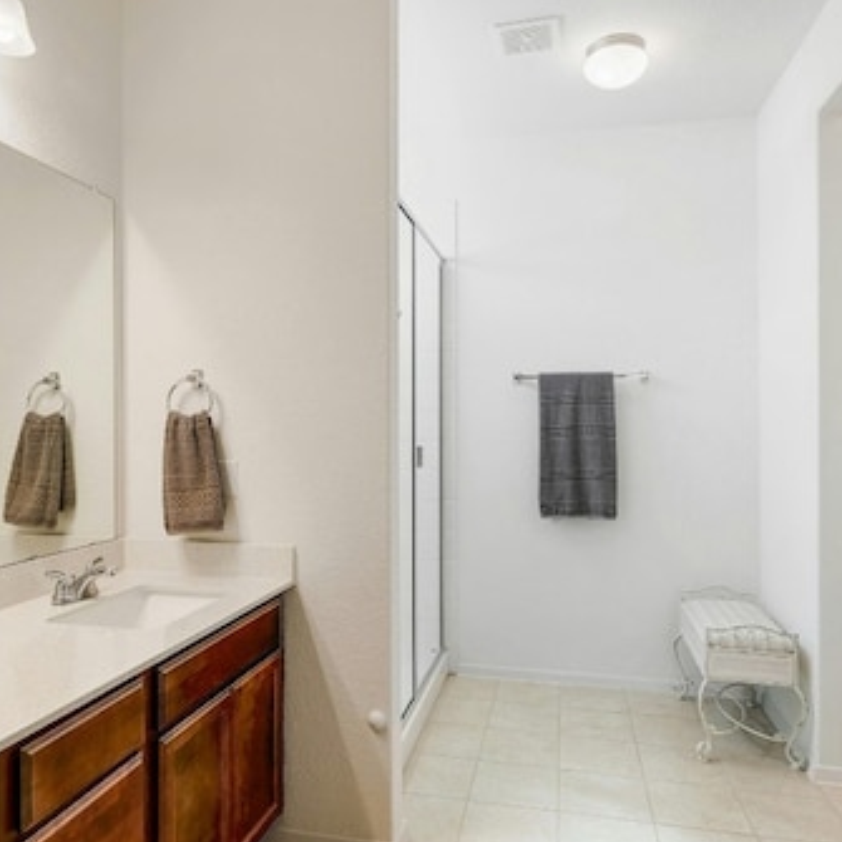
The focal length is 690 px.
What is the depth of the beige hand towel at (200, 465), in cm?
202.5
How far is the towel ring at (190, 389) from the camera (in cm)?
209.8
